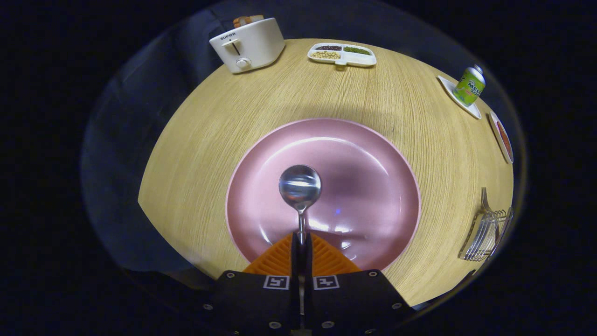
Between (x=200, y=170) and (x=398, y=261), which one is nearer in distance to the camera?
(x=398, y=261)

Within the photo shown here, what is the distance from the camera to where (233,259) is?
16.7 cm

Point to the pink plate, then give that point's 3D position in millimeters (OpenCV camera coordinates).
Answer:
(373,186), at (79, 16, 159)

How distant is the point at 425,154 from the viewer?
16.4 centimetres

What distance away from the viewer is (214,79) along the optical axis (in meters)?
0.299

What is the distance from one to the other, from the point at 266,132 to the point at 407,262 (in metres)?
0.286

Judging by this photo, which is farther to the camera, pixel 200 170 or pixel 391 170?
pixel 200 170

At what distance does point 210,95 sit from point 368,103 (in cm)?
34.4

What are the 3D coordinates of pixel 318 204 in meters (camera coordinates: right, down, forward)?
(0.017, 0.038, 0.165)

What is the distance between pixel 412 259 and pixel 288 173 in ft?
0.670

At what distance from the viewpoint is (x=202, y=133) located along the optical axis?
0.233 metres

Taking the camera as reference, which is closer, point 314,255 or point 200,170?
point 314,255

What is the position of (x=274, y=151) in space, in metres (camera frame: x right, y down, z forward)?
(-0.033, -0.030, 0.178)

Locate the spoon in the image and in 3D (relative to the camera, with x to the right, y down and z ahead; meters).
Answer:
[300,186], at (-0.002, 0.014, 0.143)

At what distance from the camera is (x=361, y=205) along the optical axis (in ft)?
0.515

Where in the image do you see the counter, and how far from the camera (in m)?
(210,154), 0.215 m

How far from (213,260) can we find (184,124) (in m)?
0.325

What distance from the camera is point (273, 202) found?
0.172 meters

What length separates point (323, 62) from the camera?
249 mm

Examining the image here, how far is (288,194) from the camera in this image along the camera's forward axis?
0.471 feet
